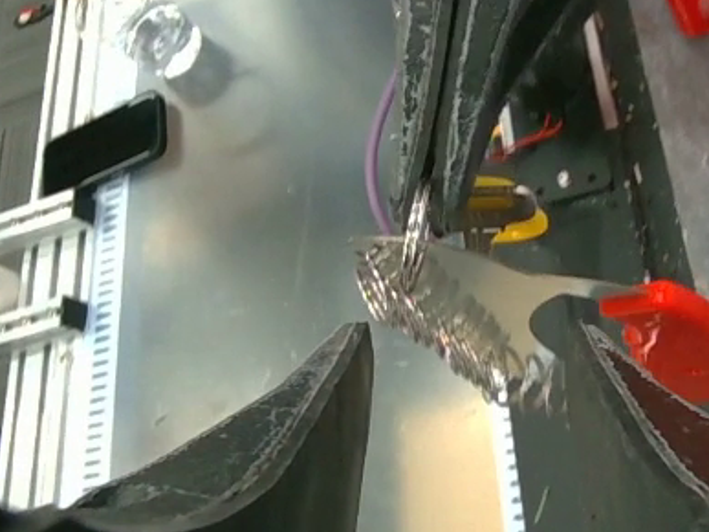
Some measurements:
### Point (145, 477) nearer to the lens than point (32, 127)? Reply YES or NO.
YES.

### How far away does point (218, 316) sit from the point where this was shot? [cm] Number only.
70.0

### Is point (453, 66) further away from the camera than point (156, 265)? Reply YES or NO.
NO.

